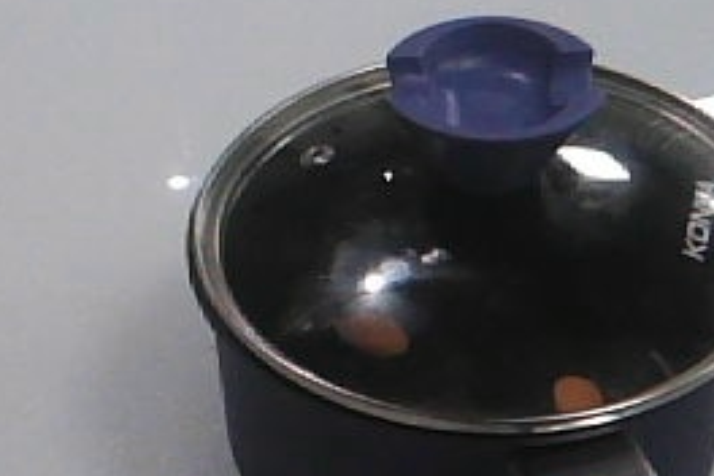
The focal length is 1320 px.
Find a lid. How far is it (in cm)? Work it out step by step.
Position in the image: (531, 171)
Edges: (387, 419), (591, 62)
Size in the image = sqrt((591 - 387)**2 + (419 - 62)**2) = 411 px
Real size ~ 11.3 cm
Depth = focal length * real size / size in the image = 1320 * 11.3 / 411 = 36.3 cm
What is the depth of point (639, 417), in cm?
33.4
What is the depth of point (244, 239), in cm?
38.8
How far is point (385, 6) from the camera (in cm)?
65.8
